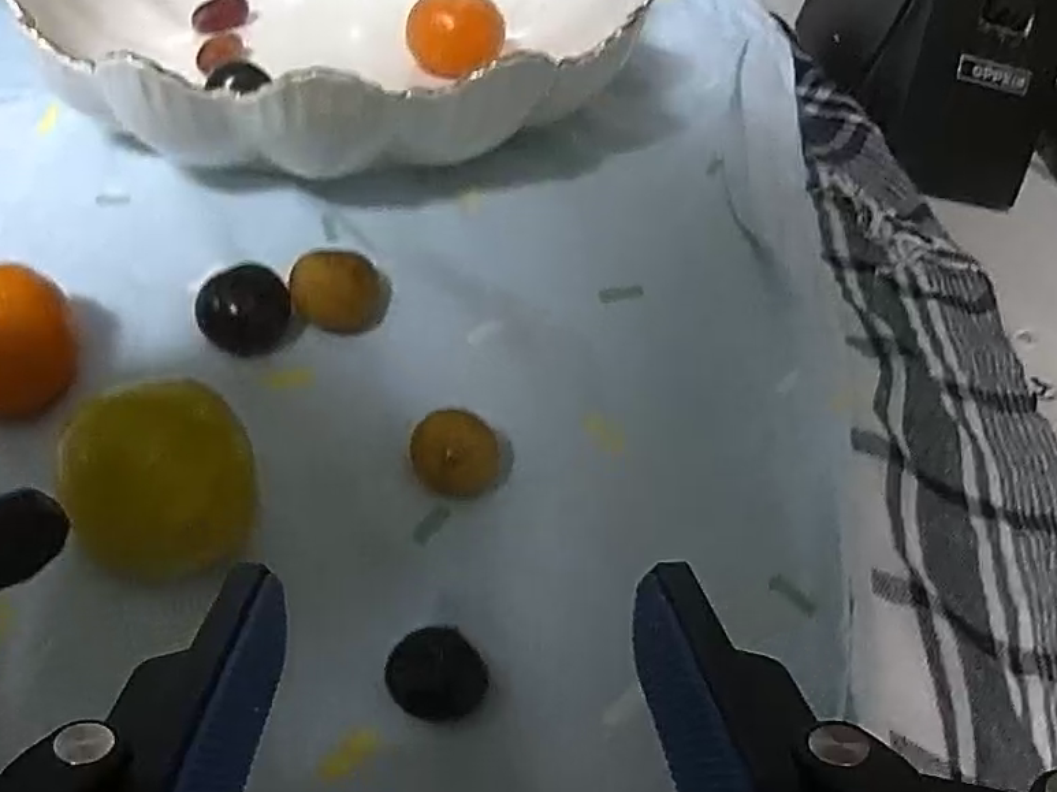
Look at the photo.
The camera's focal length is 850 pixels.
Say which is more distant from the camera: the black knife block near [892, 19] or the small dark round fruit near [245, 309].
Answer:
The black knife block
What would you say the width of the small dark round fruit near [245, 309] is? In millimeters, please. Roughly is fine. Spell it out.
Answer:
Twenty-eight millimetres
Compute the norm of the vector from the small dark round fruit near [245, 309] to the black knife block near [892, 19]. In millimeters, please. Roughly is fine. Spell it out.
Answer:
Three hundred twelve millimetres
